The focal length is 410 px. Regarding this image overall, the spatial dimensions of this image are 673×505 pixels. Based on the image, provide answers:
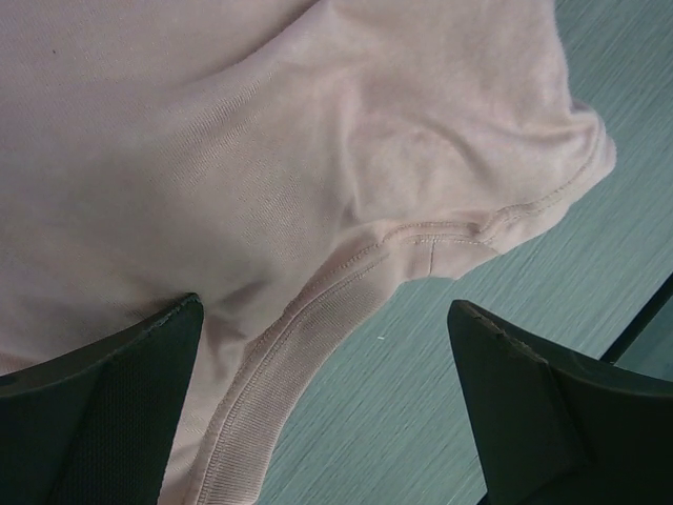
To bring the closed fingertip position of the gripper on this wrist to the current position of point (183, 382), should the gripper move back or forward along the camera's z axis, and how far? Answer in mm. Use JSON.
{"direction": "back", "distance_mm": 19}

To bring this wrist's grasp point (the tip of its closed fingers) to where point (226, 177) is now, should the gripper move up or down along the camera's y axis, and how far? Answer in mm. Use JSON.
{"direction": "up", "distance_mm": 41}

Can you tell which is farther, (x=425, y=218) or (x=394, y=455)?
(x=394, y=455)

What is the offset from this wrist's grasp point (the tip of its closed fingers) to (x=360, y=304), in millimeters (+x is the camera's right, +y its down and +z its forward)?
(13, 3, 29)

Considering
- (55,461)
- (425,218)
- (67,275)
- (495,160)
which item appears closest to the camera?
(55,461)

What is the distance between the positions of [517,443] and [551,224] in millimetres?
126

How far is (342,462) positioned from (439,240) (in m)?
0.137

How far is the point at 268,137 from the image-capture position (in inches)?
4.94

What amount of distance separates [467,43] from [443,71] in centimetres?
1.2

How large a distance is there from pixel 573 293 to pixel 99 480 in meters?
0.264

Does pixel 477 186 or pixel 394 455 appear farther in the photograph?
pixel 394 455

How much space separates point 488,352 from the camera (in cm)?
11.3

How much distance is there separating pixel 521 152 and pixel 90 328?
16.4cm

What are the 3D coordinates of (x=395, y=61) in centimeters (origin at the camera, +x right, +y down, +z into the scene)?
(2.0, -6.6, 14.1)

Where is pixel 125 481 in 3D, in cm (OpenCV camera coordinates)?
(-4.9, 5.2, 9.4)

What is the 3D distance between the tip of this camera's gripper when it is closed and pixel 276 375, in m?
0.046

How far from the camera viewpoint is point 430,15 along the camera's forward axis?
0.135 m

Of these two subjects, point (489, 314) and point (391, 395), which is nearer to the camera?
point (489, 314)

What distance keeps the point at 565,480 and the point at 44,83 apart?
14.5 centimetres

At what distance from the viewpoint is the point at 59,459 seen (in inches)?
2.78

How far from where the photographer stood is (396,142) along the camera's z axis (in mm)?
148

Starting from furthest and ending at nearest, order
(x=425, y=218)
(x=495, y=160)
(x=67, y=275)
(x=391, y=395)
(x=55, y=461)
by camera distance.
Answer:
(x=391, y=395) > (x=425, y=218) > (x=495, y=160) > (x=67, y=275) > (x=55, y=461)

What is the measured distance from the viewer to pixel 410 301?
20.8cm

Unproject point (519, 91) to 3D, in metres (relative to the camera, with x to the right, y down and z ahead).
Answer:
(0.067, -0.060, 0.150)

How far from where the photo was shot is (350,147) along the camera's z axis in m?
0.143

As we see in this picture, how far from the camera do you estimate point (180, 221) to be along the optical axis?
12.3cm

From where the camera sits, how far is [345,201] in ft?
0.491
